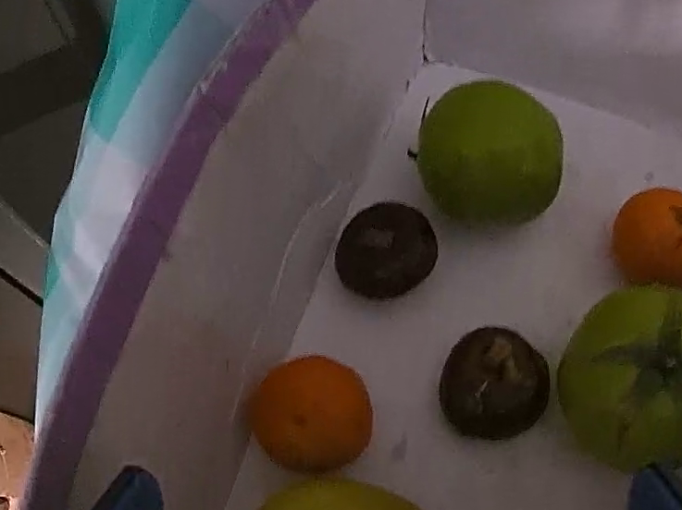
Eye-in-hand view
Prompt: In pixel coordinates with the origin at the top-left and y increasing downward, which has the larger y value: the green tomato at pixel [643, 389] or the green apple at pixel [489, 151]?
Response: the green tomato

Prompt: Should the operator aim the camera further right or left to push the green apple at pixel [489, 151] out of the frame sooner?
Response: left

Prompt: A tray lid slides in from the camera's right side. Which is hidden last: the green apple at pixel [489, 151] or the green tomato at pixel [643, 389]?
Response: the green apple

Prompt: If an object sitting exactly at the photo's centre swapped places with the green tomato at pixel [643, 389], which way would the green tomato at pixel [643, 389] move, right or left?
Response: left

